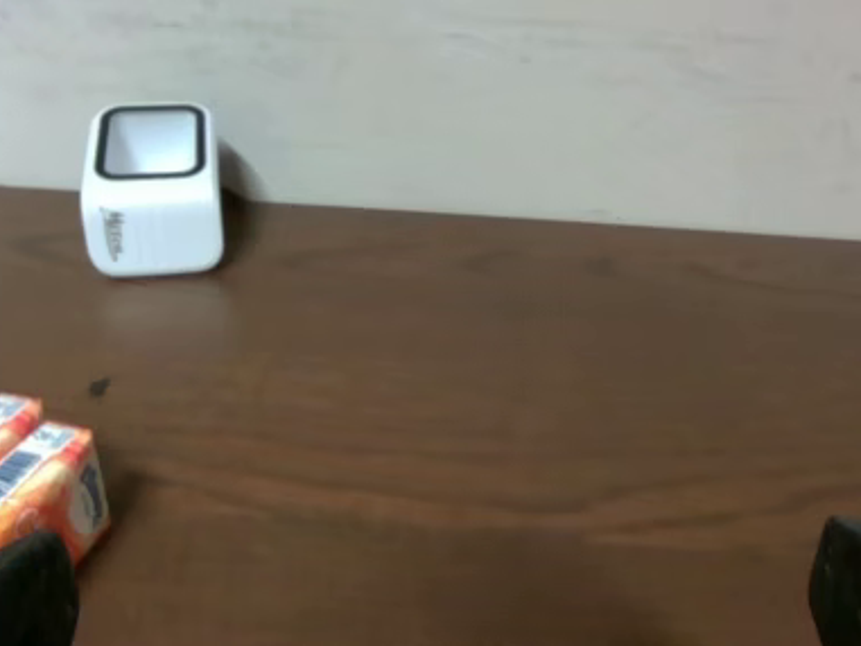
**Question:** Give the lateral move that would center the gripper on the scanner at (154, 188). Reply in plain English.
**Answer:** The lateral offset of the scanner at (154, 188) from the gripper fingertips is 18.2 centimetres left.

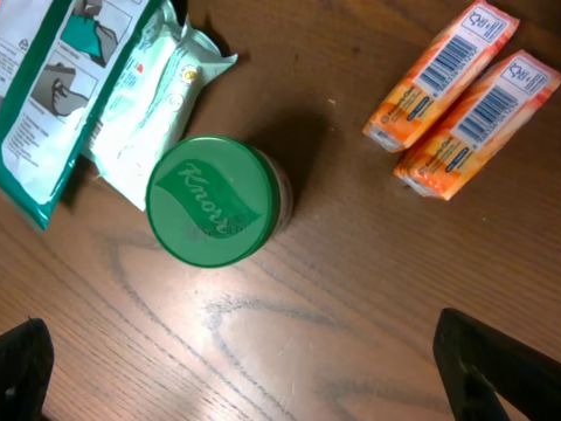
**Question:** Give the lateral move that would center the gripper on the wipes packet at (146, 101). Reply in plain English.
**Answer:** The lateral offset of the wipes packet at (146, 101) from the gripper fingertips is 6.0 centimetres left.

